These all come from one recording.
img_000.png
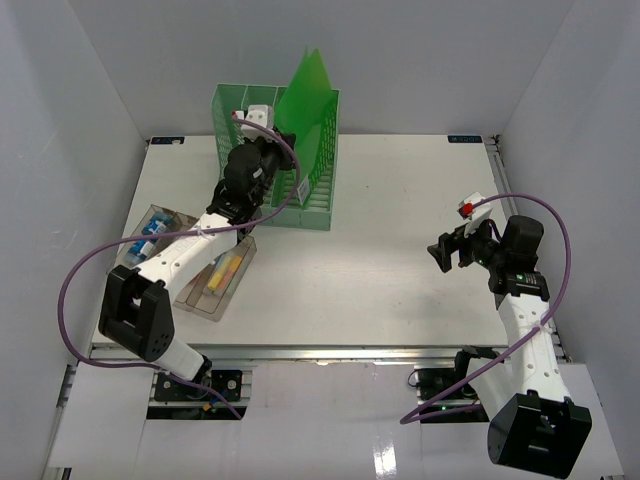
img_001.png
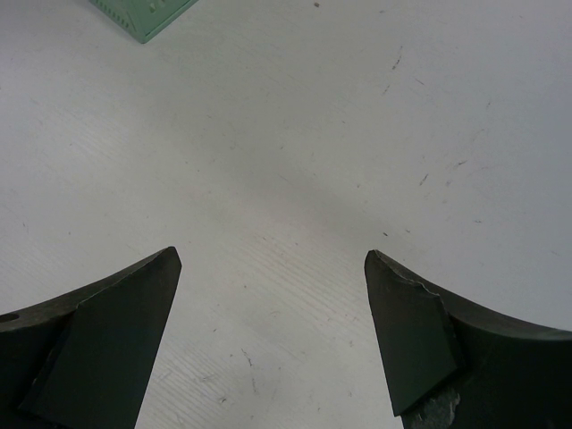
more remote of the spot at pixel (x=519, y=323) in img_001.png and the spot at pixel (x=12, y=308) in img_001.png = spot at pixel (x=12, y=308) in img_001.png
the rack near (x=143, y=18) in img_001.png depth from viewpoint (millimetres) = 345
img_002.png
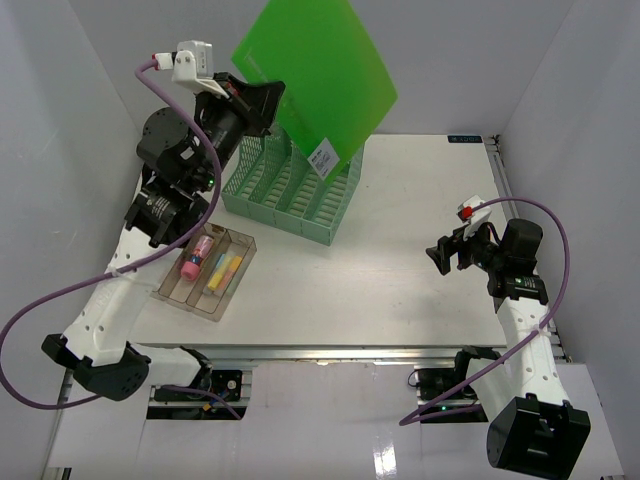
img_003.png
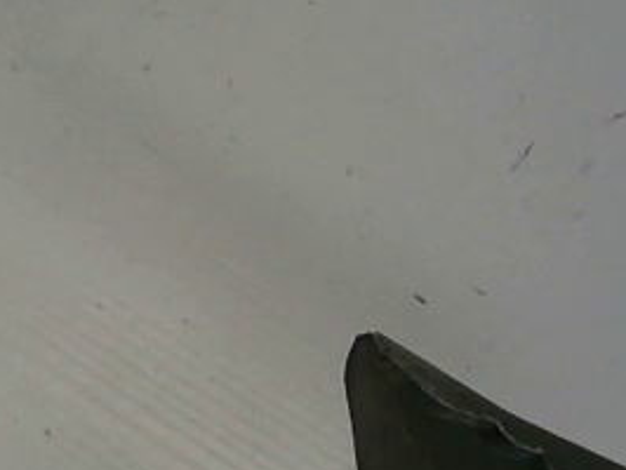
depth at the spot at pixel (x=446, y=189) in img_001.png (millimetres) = 336
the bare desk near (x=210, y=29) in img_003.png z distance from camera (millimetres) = 344
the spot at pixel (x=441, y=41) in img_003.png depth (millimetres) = 364
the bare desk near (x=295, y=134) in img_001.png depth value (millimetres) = 343
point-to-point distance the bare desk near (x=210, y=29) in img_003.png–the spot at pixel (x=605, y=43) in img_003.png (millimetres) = 153
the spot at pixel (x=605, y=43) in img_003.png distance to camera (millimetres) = 380
